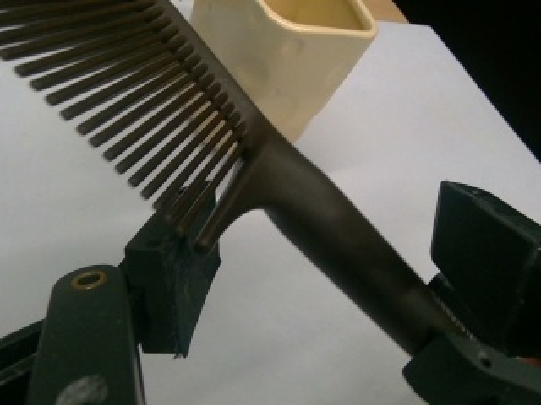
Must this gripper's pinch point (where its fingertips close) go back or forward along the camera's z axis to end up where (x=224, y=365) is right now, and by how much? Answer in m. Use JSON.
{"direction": "forward", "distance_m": 0.080}

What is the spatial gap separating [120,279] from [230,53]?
0.156 metres

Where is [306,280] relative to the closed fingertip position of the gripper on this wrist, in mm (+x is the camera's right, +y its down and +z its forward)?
(8, 49, 125)

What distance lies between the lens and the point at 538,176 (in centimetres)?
43.8

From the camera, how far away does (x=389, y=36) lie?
46.2cm

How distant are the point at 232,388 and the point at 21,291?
0.110 metres

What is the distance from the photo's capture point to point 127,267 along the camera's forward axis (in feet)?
0.239

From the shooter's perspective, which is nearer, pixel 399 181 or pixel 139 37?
pixel 139 37

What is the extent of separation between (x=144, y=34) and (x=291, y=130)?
19.0 centimetres

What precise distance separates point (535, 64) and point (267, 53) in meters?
1.135

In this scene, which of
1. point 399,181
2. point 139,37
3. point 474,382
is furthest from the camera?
point 399,181

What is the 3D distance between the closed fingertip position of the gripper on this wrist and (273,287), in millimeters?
124

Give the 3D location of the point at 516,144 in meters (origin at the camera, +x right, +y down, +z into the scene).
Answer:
(0.316, -0.075, 0.453)

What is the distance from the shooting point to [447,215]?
4.22 inches

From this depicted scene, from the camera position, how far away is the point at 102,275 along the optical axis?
70 mm

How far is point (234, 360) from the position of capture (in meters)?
0.194

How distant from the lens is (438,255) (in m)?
0.115

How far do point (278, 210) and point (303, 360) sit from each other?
152 millimetres

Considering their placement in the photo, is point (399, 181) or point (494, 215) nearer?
point (494, 215)

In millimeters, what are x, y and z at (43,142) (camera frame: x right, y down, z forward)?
(-128, -34, 212)

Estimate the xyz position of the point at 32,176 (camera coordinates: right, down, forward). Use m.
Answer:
(-0.126, -0.014, 0.200)

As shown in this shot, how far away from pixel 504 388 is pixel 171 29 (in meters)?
0.107

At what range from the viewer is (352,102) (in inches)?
14.06

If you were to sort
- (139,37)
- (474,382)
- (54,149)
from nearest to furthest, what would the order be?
(139,37)
(474,382)
(54,149)

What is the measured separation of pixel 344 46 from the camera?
0.639ft

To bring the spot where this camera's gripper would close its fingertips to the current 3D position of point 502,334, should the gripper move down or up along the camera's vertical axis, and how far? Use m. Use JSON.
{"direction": "down", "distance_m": 0.029}

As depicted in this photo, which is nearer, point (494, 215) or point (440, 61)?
point (494, 215)
